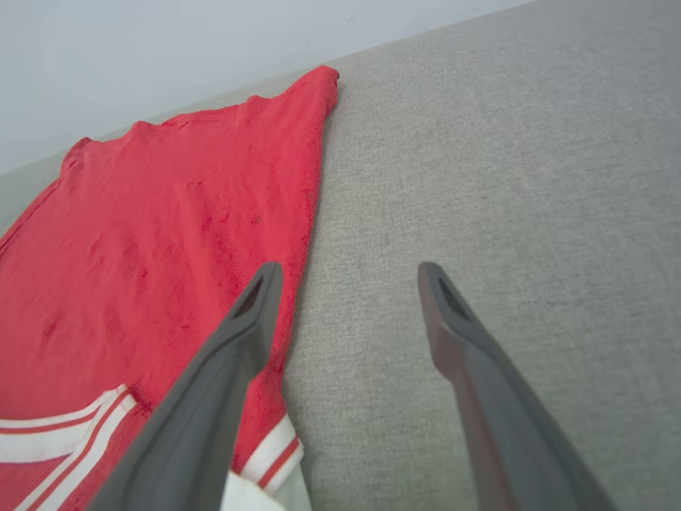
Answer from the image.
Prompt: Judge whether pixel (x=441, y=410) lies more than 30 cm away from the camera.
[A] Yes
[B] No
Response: B

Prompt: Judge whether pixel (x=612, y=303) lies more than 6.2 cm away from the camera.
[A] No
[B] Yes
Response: B

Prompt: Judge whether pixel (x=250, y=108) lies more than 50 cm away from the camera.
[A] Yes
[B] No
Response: B

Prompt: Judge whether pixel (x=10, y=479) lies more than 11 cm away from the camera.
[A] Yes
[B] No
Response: A

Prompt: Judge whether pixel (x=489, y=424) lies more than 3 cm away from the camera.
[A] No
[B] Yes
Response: B

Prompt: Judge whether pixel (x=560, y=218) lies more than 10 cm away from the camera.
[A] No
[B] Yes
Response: B

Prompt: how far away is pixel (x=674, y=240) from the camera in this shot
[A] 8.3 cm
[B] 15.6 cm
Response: B

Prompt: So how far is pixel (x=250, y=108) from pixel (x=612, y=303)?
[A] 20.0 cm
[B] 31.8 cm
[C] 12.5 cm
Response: B

